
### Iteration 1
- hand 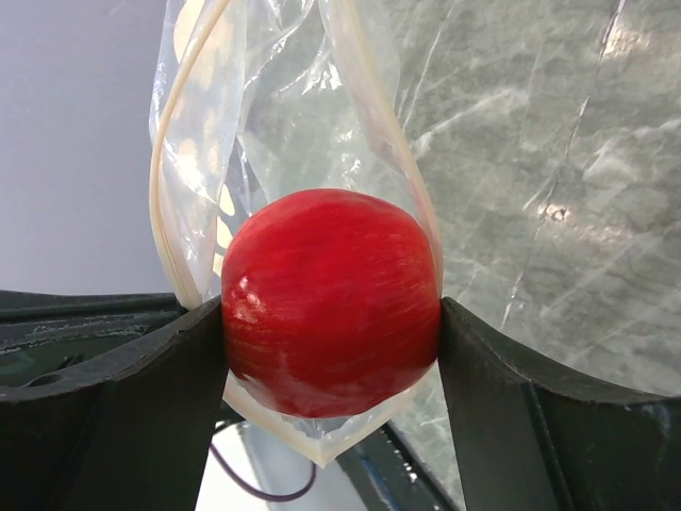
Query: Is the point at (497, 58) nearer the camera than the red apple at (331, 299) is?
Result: no

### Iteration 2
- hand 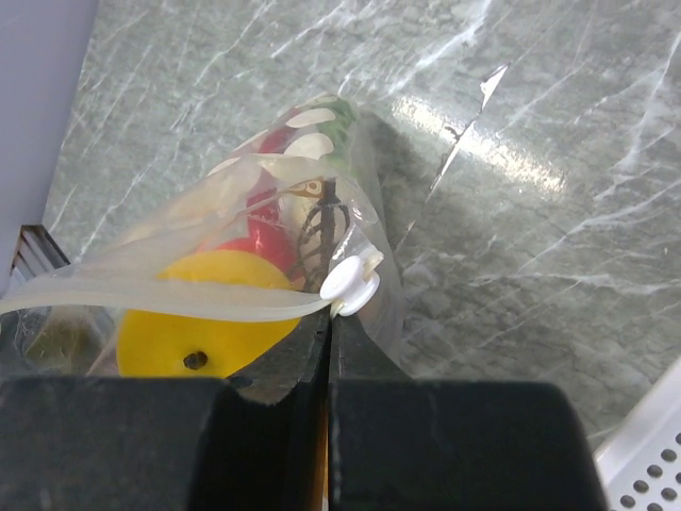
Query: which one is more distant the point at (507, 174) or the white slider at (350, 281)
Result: the point at (507, 174)
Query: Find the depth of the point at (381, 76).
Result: around 310 millimeters
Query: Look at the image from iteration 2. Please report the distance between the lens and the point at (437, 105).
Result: around 288 millimeters

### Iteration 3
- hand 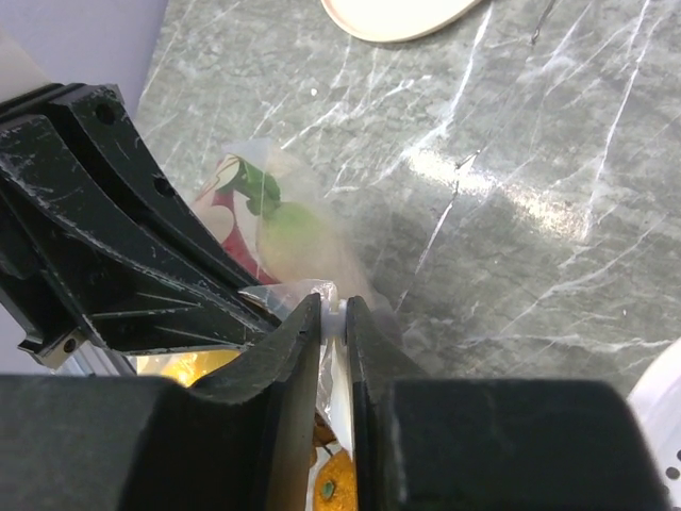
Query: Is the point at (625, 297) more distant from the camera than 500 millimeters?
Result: no
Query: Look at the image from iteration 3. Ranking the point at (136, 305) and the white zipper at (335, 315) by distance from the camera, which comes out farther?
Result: the point at (136, 305)

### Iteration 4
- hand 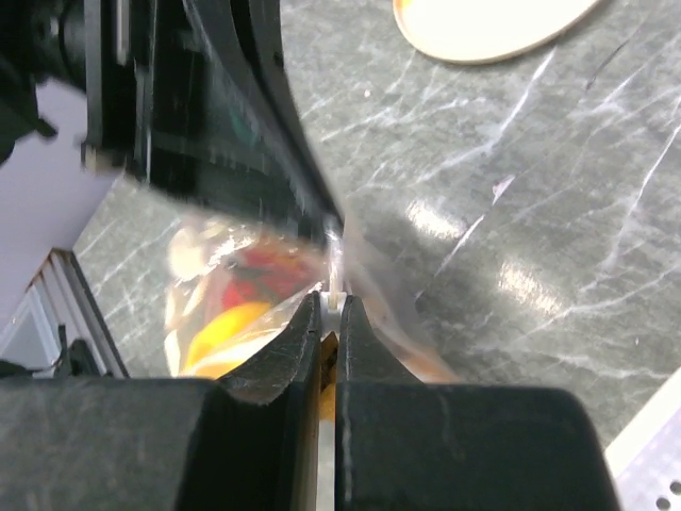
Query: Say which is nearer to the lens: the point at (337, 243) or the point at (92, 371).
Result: the point at (337, 243)
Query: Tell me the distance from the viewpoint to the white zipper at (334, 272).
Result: around 153 millimeters
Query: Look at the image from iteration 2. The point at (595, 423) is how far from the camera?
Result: around 243 millimeters
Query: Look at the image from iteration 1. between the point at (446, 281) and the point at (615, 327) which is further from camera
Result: the point at (446, 281)
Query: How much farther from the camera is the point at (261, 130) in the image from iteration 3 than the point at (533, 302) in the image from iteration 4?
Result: 148 millimeters
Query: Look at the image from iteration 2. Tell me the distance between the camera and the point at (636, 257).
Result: around 230 millimeters
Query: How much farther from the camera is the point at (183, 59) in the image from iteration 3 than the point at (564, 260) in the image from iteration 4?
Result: 246 millimeters
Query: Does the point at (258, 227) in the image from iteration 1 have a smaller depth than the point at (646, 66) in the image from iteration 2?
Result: yes
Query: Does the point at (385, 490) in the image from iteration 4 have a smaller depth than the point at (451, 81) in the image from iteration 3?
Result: yes
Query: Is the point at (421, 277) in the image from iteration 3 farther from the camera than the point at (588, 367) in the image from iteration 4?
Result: yes
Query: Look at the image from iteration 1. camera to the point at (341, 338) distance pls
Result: around 113 millimeters
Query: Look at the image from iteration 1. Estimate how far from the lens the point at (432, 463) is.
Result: around 362 millimeters
